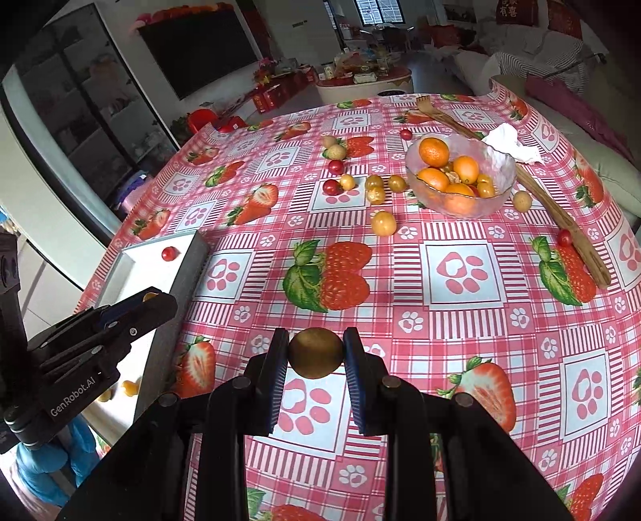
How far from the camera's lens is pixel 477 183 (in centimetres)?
22.0

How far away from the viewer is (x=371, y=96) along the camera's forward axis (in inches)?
50.67

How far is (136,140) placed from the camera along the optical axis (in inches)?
52.55

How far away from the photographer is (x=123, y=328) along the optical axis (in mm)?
109

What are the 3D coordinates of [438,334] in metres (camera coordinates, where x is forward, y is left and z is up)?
(0.169, -0.096, -0.047)

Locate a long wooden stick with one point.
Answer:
(561, 218)

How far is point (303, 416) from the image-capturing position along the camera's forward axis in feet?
0.538

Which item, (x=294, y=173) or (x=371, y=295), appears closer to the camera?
(x=371, y=295)

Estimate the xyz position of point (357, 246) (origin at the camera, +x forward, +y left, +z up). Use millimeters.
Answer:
(241, -43, 27)

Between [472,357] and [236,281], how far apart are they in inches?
9.46

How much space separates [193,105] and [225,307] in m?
2.705

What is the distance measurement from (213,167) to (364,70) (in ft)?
5.005

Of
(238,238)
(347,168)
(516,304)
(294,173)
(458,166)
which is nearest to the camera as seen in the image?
(516,304)

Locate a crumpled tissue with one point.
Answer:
(511, 144)

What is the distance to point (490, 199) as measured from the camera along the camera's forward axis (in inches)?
6.56

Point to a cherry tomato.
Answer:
[565,238]

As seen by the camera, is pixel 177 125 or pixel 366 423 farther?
pixel 177 125

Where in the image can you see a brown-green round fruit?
(316, 353)

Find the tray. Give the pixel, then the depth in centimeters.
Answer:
(132, 268), 35.7 centimeters

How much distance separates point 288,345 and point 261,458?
0.125 m

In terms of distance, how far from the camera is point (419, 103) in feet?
1.227

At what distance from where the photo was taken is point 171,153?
1672 mm
